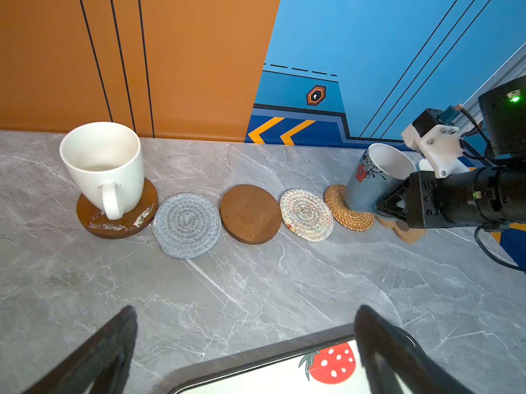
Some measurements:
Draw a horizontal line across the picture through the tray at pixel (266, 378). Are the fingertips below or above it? Above
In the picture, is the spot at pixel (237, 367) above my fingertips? No
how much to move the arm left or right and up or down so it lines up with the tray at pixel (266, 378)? Right: 25 mm and down: 204 mm
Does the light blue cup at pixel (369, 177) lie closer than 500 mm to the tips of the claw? Yes
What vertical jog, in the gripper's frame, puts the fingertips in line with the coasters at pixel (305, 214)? Down: 130 mm
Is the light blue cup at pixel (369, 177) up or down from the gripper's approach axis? Down
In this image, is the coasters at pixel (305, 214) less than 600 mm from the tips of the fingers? Yes
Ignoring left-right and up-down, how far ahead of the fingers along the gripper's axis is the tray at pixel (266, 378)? 76 mm
